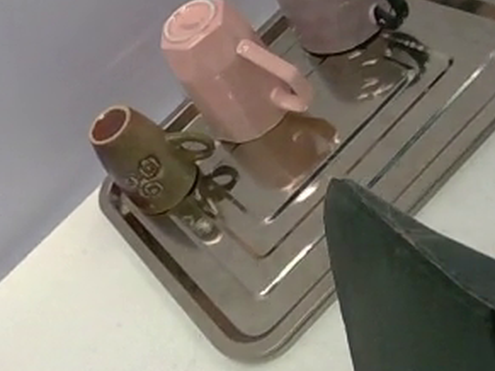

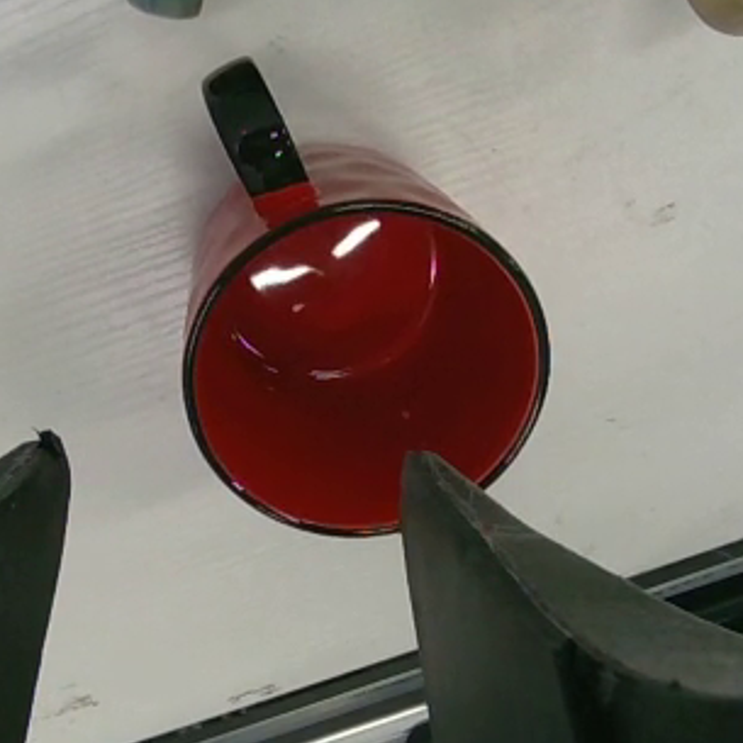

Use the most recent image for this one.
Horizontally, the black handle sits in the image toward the left.
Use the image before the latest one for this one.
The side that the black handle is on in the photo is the right.
